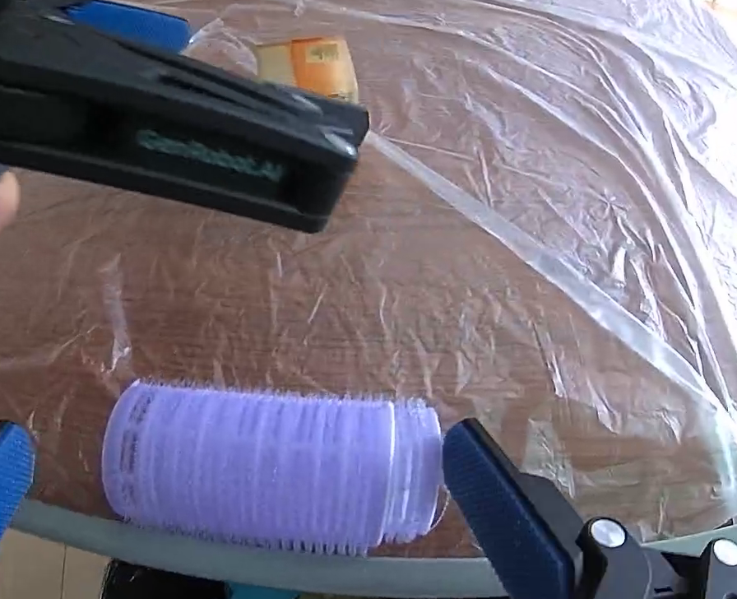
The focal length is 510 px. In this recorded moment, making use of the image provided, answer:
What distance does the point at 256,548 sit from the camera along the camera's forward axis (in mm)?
114

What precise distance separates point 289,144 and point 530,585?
0.09m

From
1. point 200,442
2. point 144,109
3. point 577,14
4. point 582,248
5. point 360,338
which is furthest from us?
point 577,14

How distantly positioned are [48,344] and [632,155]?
26.9 cm

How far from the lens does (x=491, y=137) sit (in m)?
0.22

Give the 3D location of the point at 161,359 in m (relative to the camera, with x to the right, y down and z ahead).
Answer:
(-0.068, 0.020, 0.156)

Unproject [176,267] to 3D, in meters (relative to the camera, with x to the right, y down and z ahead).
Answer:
(-0.070, -0.012, 0.175)

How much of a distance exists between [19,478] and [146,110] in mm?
84

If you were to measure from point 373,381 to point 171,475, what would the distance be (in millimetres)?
72

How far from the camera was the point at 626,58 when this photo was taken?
266 millimetres

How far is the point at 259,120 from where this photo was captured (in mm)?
81

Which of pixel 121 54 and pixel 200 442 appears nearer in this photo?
pixel 121 54

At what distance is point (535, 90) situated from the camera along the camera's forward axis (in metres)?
0.24

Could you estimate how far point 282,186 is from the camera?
8.9cm

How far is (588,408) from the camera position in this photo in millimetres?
155

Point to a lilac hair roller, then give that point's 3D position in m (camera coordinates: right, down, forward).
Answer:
(266,469), at (-0.021, 0.038, 0.106)

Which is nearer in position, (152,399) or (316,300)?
(152,399)

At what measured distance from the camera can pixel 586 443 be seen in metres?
0.15
